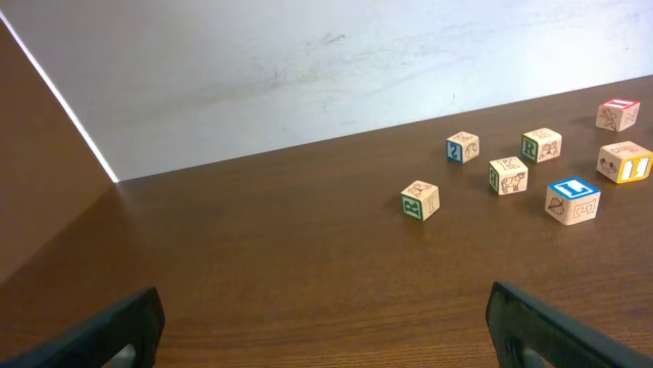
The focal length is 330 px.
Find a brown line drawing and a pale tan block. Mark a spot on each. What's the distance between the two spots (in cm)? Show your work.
Brown line drawing: at (556, 204), depth ≈ 32.0 cm
Pale tan block: at (420, 195), depth ≈ 36.0 cm
Offset across the image ≈ 12.2 cm
Depth offset = 36.0 − 32.0 = 4.0 cm
Straight-line distance = √(offset across the image² + depth offset²) = √(12.2² + 4.0²) = 12.8 cm
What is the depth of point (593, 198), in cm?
30.3
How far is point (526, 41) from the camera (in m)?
0.521
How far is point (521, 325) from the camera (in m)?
0.079
